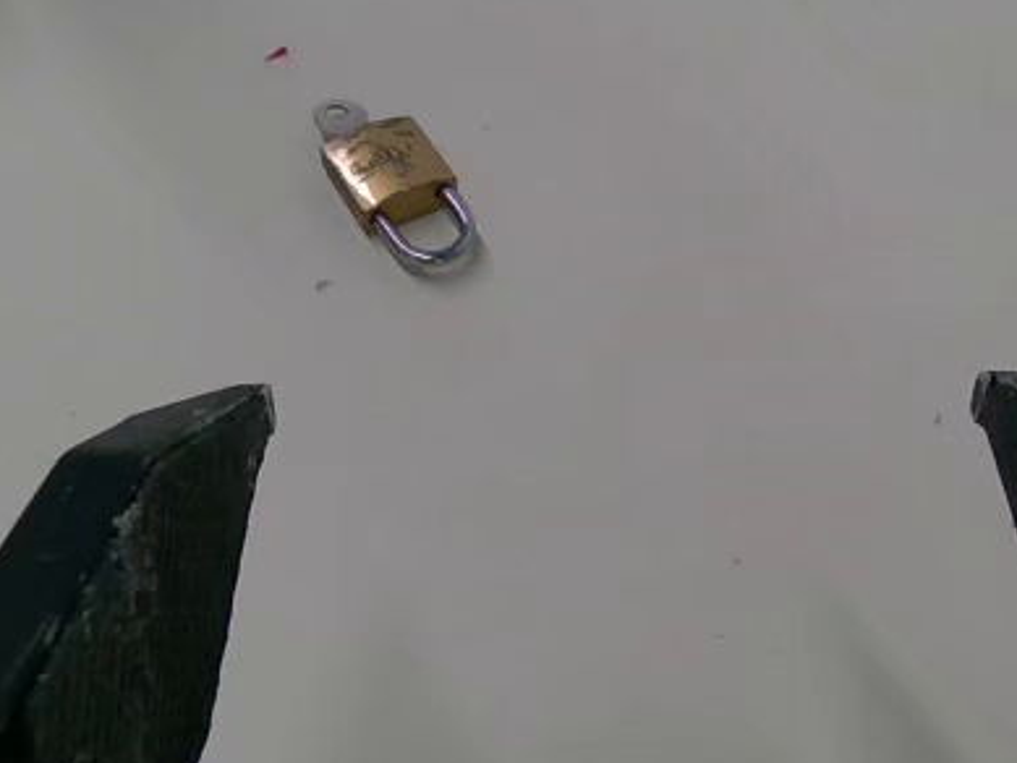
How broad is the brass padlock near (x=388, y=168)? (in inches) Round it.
1in
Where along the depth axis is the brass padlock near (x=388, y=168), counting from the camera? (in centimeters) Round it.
23cm
